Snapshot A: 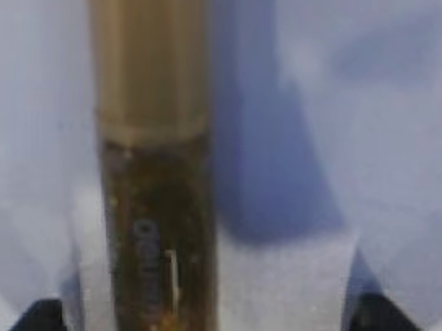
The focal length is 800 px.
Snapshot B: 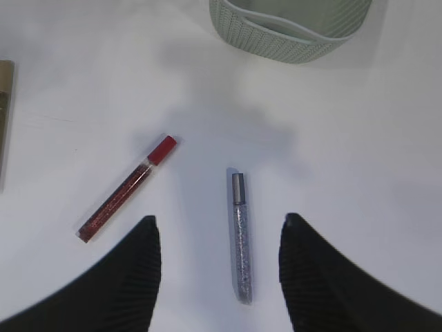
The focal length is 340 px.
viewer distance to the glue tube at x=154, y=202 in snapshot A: 97 mm.
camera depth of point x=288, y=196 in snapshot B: 369 mm.
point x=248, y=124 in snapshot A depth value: 104 mm.
